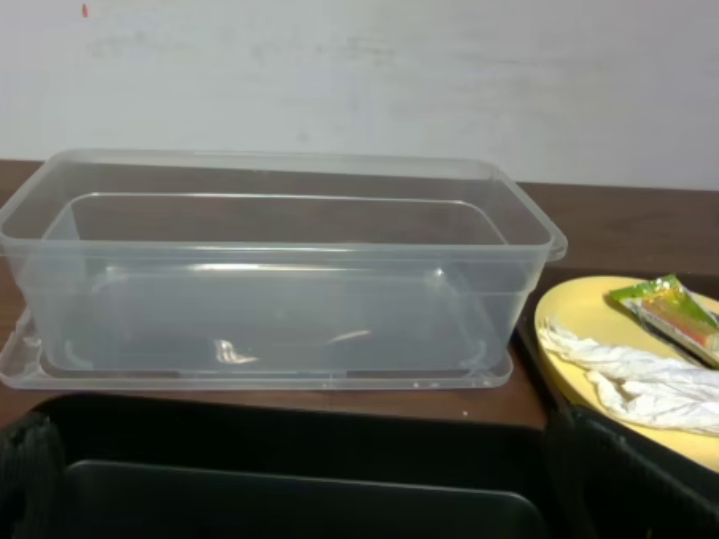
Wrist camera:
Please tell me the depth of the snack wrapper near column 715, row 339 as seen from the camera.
The snack wrapper near column 715, row 339 sits about 0.36 m away.

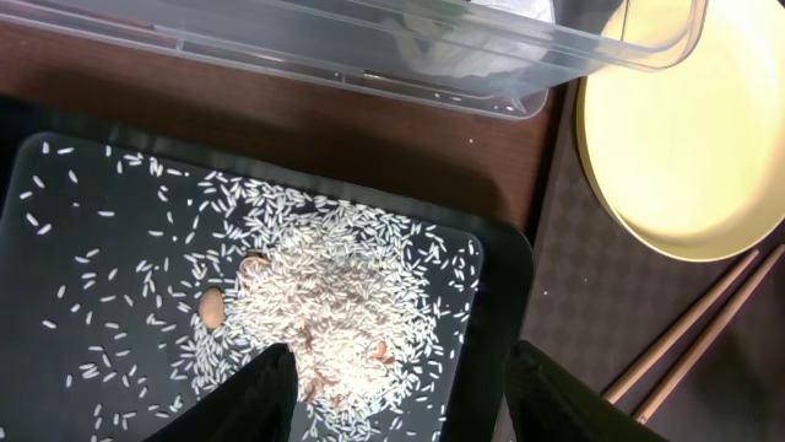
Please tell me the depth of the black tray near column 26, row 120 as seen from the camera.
The black tray near column 26, row 120 sits about 0.18 m away.

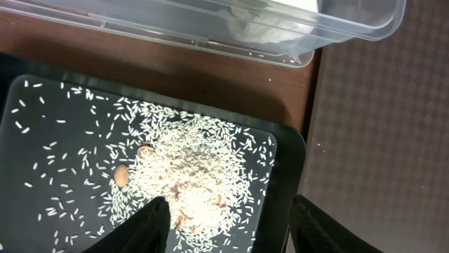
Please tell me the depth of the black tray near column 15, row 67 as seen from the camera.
The black tray near column 15, row 67 sits about 0.18 m away.

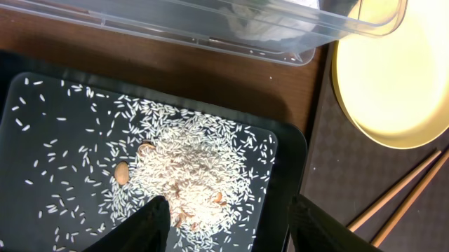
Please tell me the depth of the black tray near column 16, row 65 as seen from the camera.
The black tray near column 16, row 65 sits about 0.18 m away.

